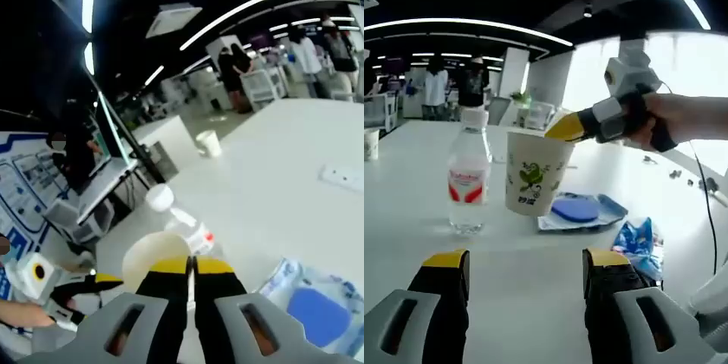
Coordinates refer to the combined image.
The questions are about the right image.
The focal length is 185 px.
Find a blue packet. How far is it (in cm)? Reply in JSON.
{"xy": [640, 241], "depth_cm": 27.5}
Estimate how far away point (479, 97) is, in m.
2.455
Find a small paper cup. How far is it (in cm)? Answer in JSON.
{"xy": [369, 143], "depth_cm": 37.7}
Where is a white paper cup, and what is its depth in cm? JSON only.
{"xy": [536, 173], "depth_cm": 17.8}
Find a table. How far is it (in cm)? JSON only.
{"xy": [382, 237], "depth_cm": 20.2}
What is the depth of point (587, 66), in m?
3.414
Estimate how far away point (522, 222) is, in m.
0.312
